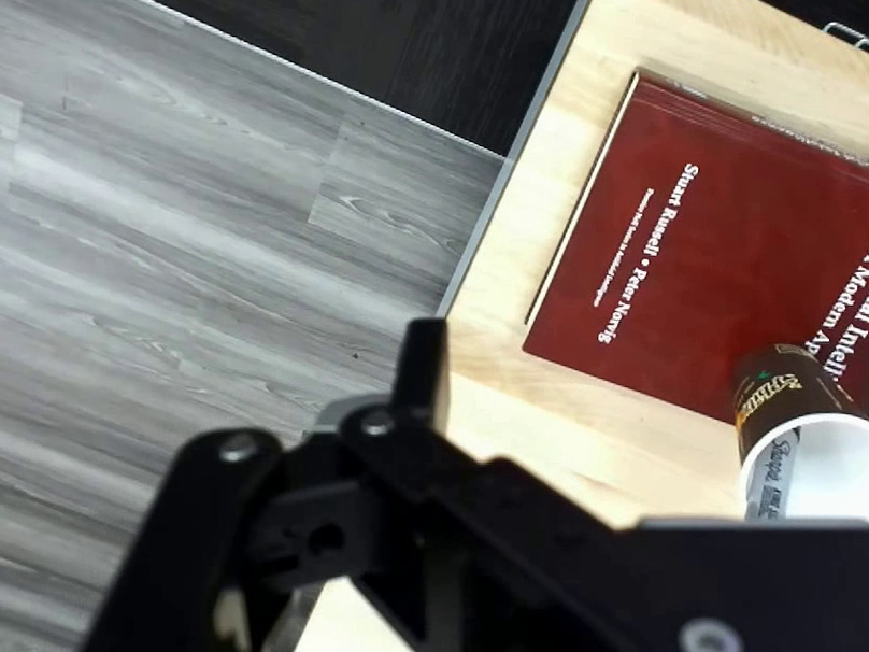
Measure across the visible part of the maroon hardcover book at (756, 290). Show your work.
True size ~ 19.8 cm
Opposite edges: (708, 415), (816, 140)
Size in pixels = sqrt((816 - 708)**2 + (415 - 140)**2) = 295 px
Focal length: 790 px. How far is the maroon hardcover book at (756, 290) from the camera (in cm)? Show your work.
Depth = focal length * true size / size in pixels = 790 * 19.8 / 295 = 53.0 cm
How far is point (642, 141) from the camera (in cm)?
47.2
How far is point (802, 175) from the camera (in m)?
0.47
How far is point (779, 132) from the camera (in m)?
0.47
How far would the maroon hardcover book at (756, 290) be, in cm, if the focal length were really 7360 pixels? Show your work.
Depth = focal length * true size / size in pixels = 7360 * 19.8 / 295 = 494.0 cm
